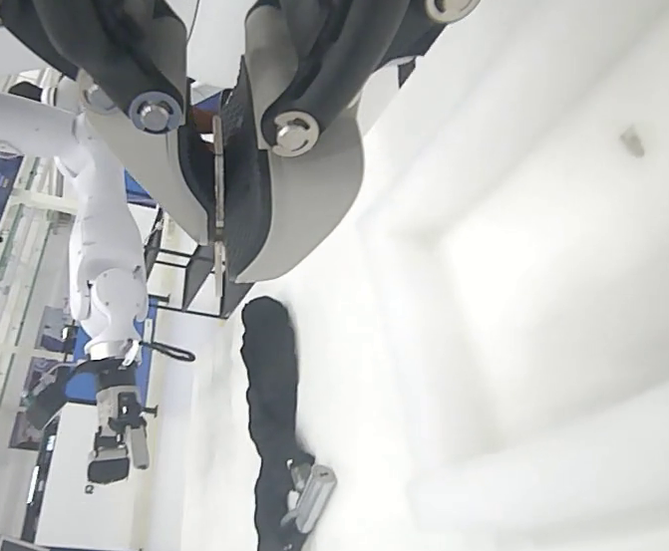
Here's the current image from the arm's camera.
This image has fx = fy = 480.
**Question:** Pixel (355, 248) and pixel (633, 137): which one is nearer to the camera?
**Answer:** pixel (633, 137)

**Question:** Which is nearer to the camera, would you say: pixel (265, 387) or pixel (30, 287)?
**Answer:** pixel (265, 387)

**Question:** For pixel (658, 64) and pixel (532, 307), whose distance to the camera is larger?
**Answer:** pixel (532, 307)

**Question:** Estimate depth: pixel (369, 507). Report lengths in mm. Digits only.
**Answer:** 320

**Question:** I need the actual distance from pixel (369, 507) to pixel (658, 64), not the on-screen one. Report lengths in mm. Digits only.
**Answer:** 275

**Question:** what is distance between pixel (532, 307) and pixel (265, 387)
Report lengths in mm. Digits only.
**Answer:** 280

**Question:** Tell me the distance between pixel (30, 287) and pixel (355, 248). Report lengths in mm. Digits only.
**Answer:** 5927

